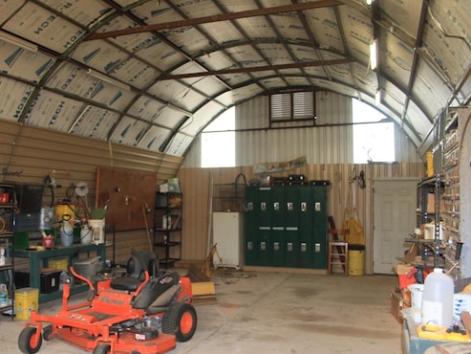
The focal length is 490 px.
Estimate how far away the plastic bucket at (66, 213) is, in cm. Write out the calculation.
Edge pixels: (54, 212), (75, 212)
Physical size ≈ 34.0 cm
Apparent size = 75 - 54 = 21 px
Distance from the camera = focal length · physical size / apparent size = 490 · 34.0 / 21 = 793.3 cm
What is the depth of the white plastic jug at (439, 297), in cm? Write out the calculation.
Edge pixels: (439, 267), (436, 325)
Physical size ≈ 31.4 cm
Apparent size = √((439 - 436)² + (325 - 267)²) = 58 px
Distance from the camera = focal length · physical size / apparent size = 490 · 31.4 / 58 = 265.3 cm
